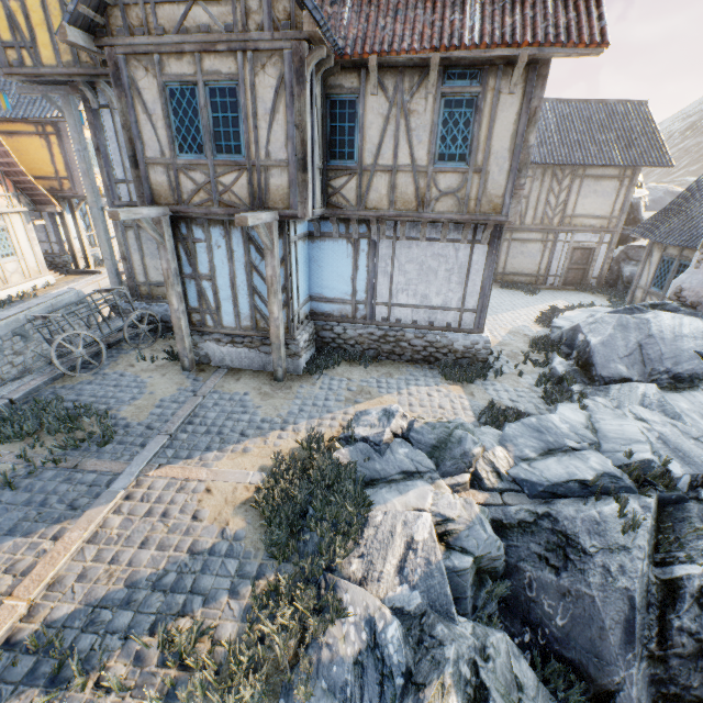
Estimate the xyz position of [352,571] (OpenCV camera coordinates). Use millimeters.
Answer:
(7, 2861, 4566)

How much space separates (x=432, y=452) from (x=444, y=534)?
1587mm

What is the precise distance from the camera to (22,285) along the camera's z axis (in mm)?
15430

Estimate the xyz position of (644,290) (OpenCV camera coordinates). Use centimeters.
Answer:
(1238, -258, 1486)

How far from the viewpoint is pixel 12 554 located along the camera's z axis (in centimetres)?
477

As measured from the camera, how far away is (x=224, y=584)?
176 inches

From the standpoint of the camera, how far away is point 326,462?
5828mm

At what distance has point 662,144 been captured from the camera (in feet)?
53.0

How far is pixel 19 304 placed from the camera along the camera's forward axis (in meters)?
14.2

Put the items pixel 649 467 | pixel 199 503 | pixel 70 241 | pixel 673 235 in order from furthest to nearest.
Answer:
pixel 70 241 → pixel 673 235 → pixel 649 467 → pixel 199 503

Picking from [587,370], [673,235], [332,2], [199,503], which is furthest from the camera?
[673,235]

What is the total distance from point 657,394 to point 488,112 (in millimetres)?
7327

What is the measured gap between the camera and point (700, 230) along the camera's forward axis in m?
12.4

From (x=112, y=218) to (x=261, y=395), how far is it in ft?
15.4

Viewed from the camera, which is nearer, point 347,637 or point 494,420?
point 347,637

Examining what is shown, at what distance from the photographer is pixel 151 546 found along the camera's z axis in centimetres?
492

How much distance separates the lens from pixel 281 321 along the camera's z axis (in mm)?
8555

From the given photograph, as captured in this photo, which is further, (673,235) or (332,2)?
(673,235)

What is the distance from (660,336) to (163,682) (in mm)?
12512

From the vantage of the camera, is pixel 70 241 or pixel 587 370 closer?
pixel 587 370

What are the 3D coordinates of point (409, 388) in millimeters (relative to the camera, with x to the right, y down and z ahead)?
(1477, 942, 9000)

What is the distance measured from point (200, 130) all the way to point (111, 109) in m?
4.36

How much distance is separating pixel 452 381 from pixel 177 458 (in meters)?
6.66
